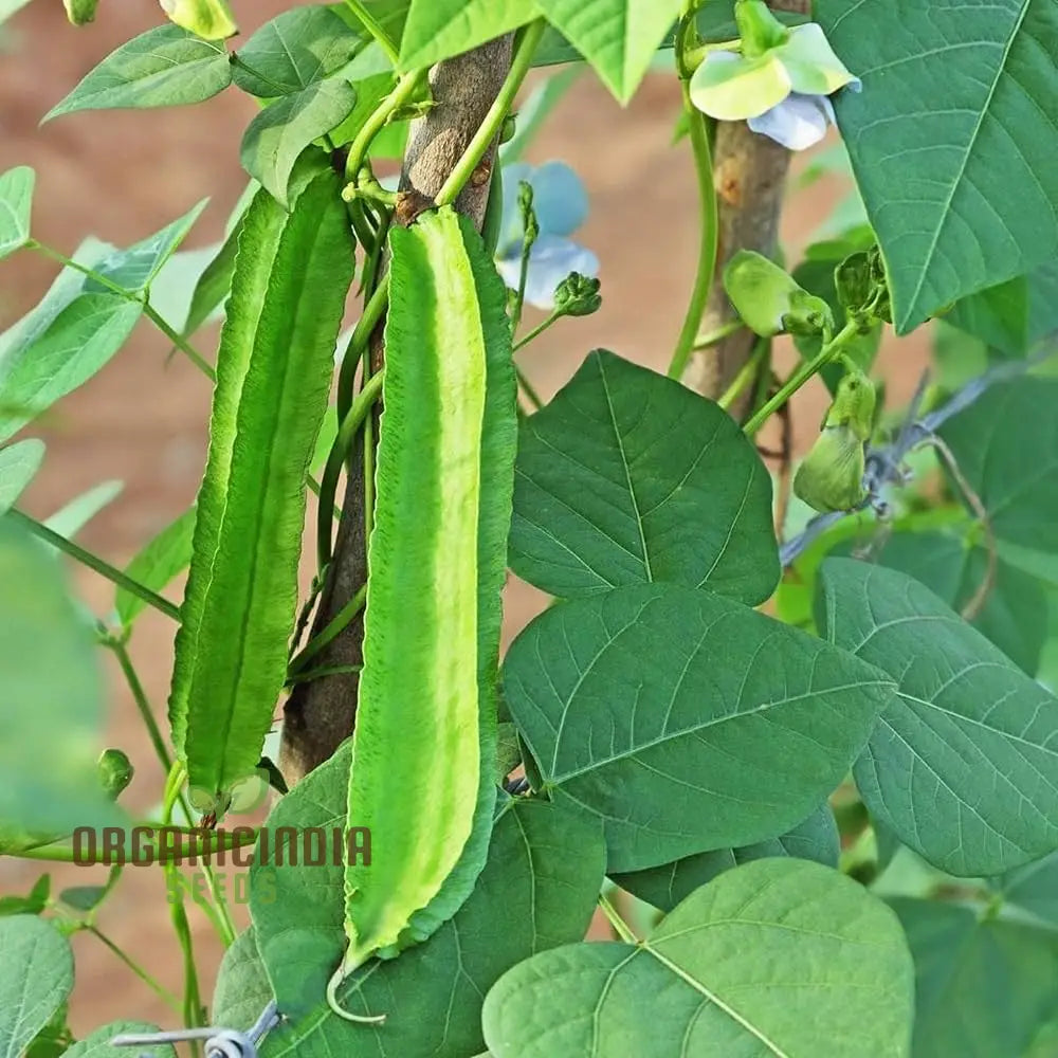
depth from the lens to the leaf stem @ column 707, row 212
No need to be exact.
roughly 0.51 m
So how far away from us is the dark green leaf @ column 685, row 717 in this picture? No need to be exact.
roughly 0.43 m
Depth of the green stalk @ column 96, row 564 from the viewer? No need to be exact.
roughly 0.47 m
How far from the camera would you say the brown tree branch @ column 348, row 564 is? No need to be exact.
roughly 0.47 m
